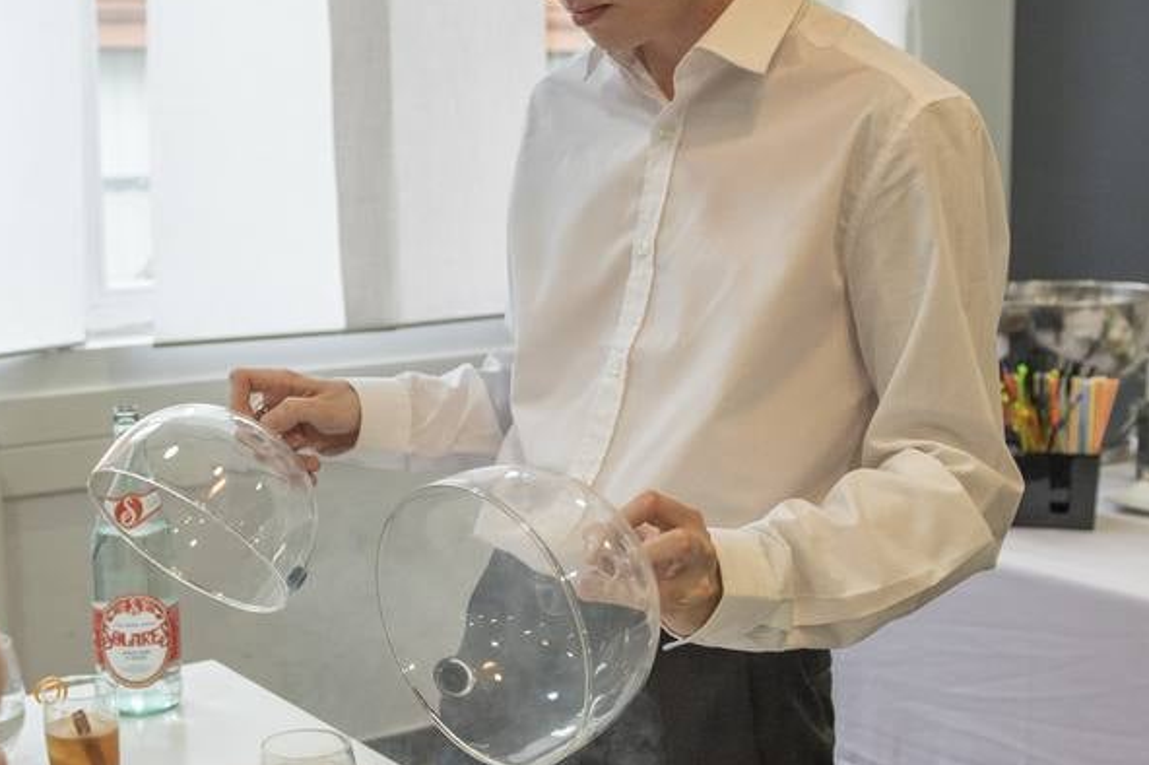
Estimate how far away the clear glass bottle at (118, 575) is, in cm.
193.0
